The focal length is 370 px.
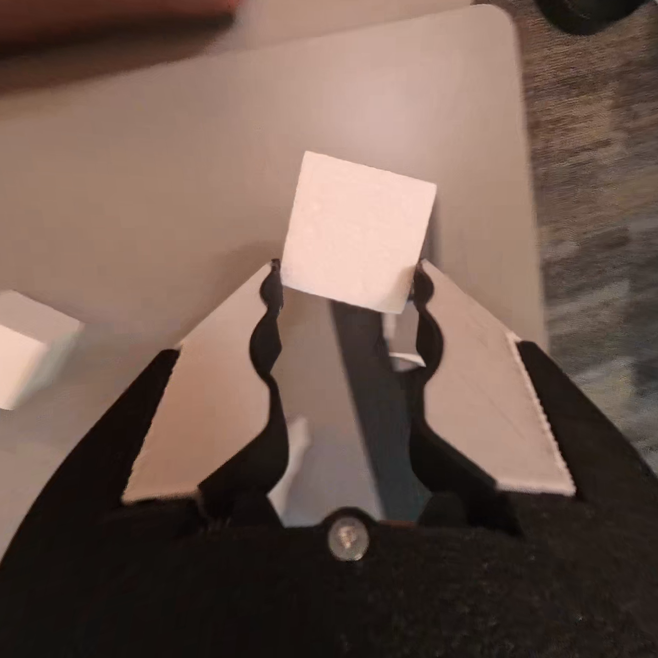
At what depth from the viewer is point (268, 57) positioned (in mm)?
246

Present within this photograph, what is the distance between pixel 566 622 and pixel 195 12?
1.109 feet

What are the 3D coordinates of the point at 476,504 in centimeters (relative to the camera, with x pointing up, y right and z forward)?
(-3.1, 2.6, 6.6)

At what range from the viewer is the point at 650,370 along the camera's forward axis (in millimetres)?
1374

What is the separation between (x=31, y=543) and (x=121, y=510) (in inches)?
0.46

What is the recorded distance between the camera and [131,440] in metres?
0.073

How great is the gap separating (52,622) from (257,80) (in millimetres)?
290

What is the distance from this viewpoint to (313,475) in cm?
35.1

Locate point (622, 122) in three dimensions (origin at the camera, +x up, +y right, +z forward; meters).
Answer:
(0.659, 0.940, 1.066)

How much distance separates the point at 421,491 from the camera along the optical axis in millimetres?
376

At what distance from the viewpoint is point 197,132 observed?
255 mm

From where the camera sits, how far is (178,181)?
0.860 feet

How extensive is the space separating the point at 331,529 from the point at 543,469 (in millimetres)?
39

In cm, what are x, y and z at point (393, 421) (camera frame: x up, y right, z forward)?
(-8.4, 6.2, 34.7)

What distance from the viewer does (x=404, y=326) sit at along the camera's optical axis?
0.320m

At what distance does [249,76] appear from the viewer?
0.248 m

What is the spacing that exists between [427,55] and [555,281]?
1.178m
